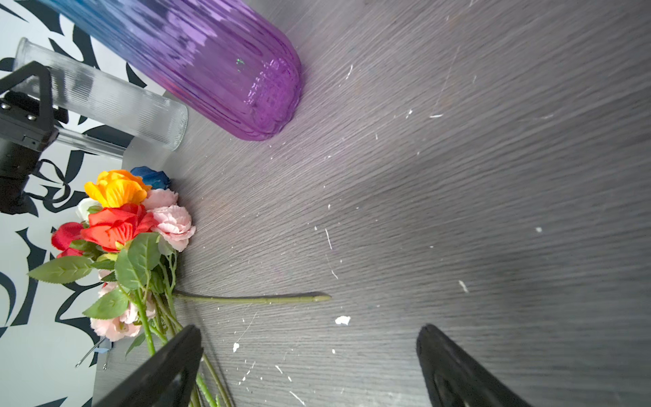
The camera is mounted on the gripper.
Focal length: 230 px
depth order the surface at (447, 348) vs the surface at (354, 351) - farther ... surface at (354, 351)
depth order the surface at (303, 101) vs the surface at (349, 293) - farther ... surface at (303, 101)
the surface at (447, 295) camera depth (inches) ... 5
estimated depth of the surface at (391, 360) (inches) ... 6
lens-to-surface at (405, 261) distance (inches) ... 6
